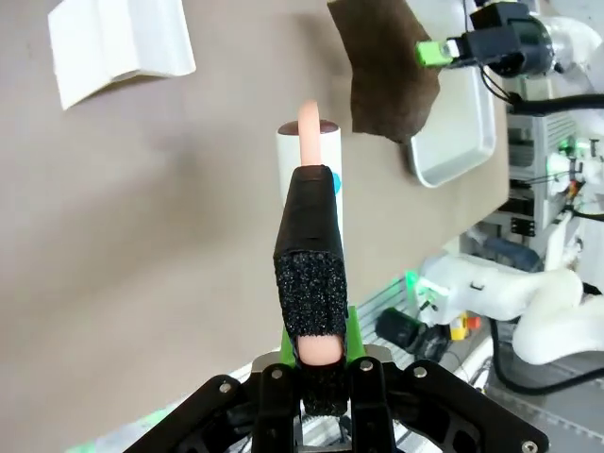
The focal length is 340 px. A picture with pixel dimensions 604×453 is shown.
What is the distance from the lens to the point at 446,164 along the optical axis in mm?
580

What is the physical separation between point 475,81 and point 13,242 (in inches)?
31.74

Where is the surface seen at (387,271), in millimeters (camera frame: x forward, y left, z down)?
(548, -130, 44)

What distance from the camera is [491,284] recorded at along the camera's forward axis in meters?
0.711

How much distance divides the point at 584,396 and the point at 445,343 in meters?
2.914

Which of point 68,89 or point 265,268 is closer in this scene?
point 68,89

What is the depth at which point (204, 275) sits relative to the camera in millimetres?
364

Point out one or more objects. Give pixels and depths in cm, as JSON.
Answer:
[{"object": "table", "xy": [141, 282], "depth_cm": 32.2}, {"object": "lint roller", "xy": [312, 180], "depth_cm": 13.7}, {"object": "cloth", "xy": [386, 72], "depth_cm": 31.1}]

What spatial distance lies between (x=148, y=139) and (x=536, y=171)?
75.88 inches

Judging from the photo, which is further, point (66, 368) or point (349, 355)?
point (66, 368)

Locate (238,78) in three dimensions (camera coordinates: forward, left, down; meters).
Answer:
(0.334, 0.076, -0.179)

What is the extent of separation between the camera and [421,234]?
1.911 ft

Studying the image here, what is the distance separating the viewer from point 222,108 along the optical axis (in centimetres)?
33.3

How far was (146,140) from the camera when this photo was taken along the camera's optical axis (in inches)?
11.66

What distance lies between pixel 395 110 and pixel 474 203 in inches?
17.73

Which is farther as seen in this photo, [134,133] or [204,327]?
[204,327]

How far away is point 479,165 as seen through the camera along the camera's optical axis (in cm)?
67.1

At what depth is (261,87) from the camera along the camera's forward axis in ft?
1.159
